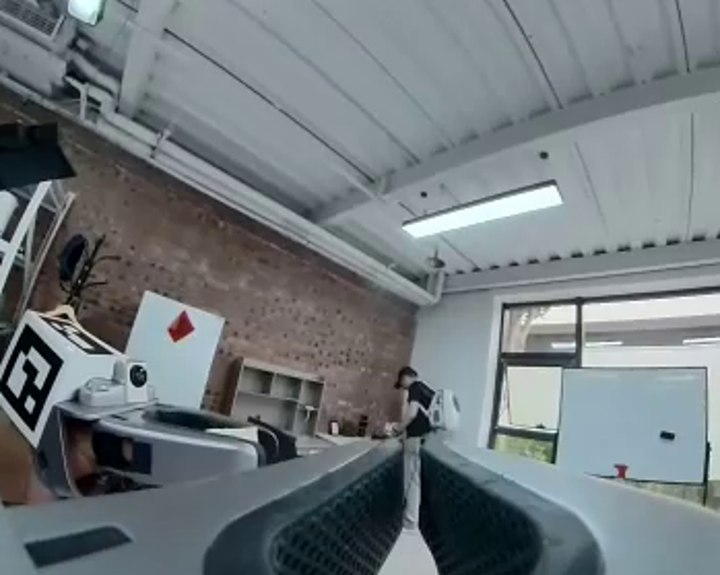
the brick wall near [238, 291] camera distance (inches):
107
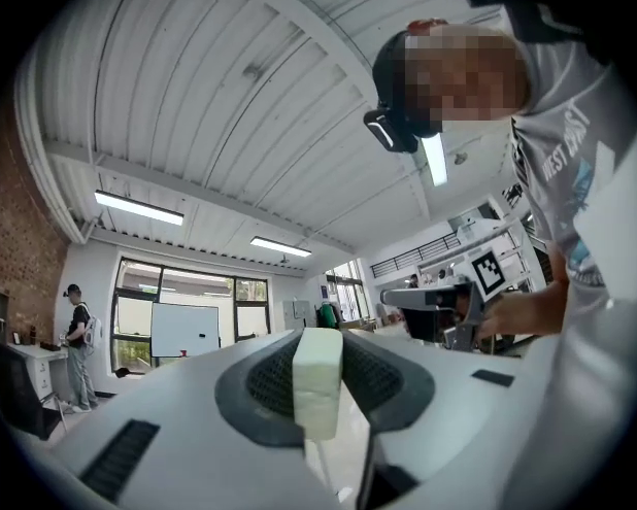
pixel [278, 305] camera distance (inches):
146
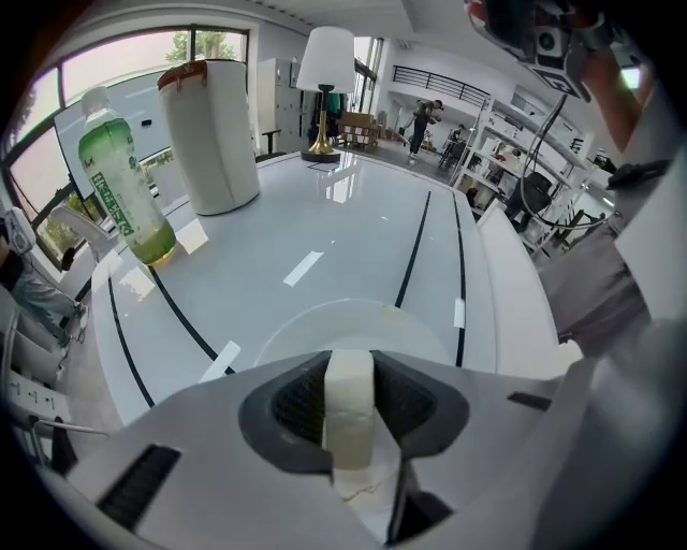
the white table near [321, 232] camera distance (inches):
8
